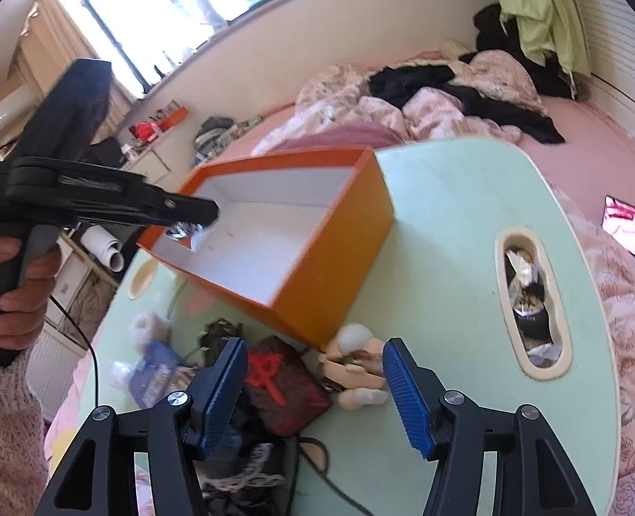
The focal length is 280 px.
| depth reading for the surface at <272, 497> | 13.1 centimetres |
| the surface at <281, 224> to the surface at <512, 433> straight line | 31.5 centimetres |
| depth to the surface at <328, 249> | 18.9 centimetres |
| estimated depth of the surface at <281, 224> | 33.5 centimetres |
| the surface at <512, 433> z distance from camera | 5.2 centimetres |
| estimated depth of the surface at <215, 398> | 7.0 centimetres |
